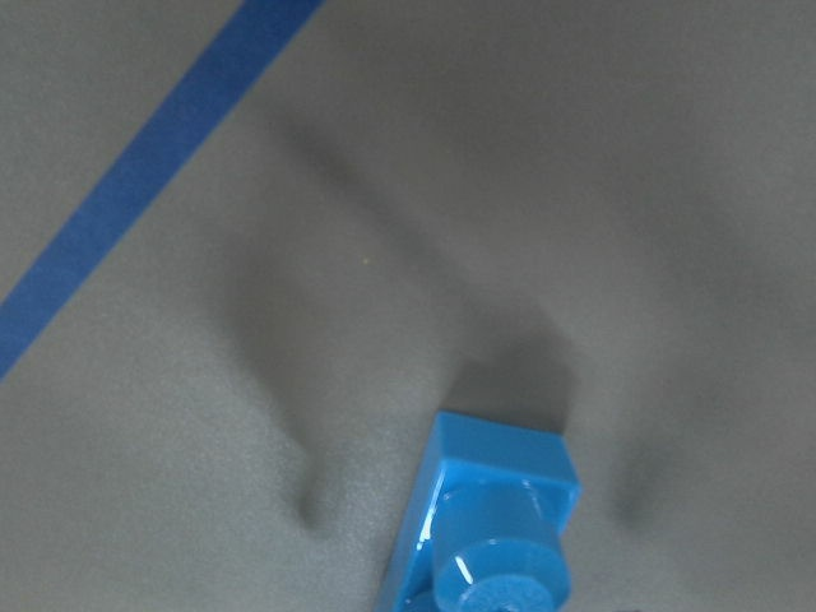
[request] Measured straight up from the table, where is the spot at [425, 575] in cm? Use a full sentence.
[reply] Measured up from the table, the spot at [425, 575] is at 2.0 centimetres.
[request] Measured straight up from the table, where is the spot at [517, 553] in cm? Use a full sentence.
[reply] Measured up from the table, the spot at [517, 553] is at 3.7 centimetres.
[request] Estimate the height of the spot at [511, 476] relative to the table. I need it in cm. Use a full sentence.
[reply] The spot at [511, 476] is 1.9 centimetres above the table.
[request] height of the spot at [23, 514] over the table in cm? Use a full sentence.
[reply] The spot at [23, 514] is 0.0 centimetres above the table.
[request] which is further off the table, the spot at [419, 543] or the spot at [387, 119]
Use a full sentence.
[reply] The one that's higher is the spot at [419, 543].
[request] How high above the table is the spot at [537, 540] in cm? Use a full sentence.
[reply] Measured up from the table, the spot at [537, 540] is at 3.5 centimetres.
